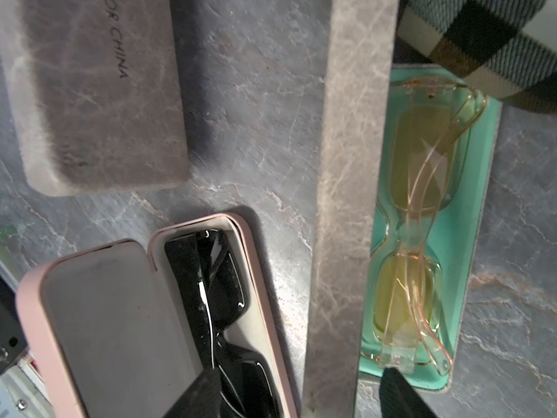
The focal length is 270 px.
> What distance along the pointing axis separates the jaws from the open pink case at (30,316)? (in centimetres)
Around 2.0 centimetres to go.
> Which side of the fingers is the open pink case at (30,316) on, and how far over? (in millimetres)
From here, 108 millimetres to the left.
